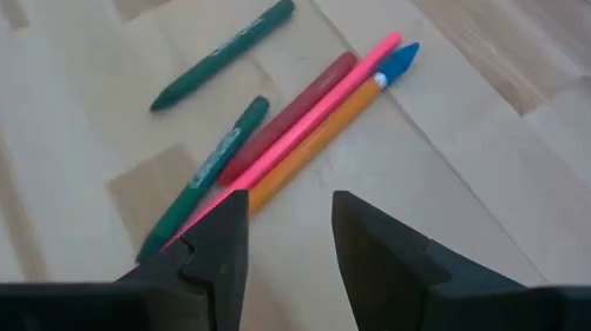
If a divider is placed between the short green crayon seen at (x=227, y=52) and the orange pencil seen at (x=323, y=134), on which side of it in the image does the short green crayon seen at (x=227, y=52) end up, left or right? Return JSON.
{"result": "left"}
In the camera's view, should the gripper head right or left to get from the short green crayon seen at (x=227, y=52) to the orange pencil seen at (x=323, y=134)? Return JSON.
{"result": "right"}
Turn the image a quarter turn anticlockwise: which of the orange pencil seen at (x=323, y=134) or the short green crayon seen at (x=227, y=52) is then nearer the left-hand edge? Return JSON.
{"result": "the short green crayon"}
